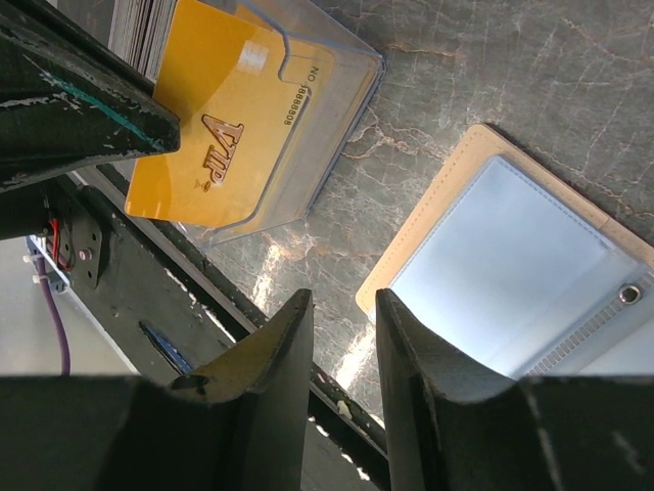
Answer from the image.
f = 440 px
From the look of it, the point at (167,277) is 327 mm from the camera.
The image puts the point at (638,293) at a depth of 141 mm.
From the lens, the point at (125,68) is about 139 mm away.
